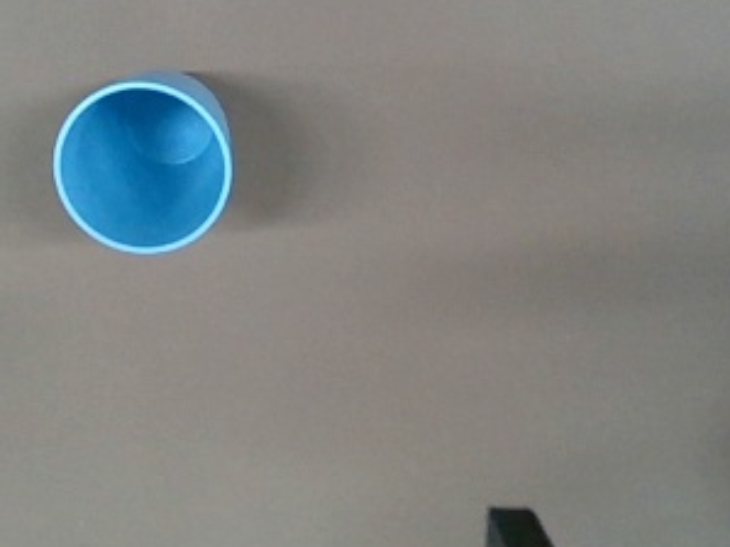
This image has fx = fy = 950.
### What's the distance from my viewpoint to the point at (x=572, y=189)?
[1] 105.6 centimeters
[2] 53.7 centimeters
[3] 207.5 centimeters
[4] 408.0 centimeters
2

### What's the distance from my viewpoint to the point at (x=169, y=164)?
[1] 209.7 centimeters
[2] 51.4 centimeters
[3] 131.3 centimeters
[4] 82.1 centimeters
2

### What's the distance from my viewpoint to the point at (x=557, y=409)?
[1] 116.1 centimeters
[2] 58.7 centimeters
2

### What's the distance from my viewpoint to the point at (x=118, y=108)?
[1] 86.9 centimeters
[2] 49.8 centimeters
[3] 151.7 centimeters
2

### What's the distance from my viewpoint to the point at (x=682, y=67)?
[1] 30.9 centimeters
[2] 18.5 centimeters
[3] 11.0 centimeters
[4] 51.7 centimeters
4

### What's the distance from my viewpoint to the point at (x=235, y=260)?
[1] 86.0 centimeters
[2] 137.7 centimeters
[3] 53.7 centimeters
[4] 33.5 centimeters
3

